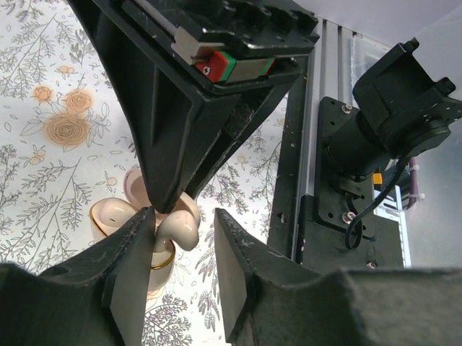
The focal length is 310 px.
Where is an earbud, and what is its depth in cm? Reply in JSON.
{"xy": [178, 228], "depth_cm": 13.8}
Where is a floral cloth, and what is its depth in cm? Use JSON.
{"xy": [6, 144], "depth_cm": 30.3}
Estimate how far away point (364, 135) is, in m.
0.330
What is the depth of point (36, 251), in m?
0.262
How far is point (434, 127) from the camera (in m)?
0.264
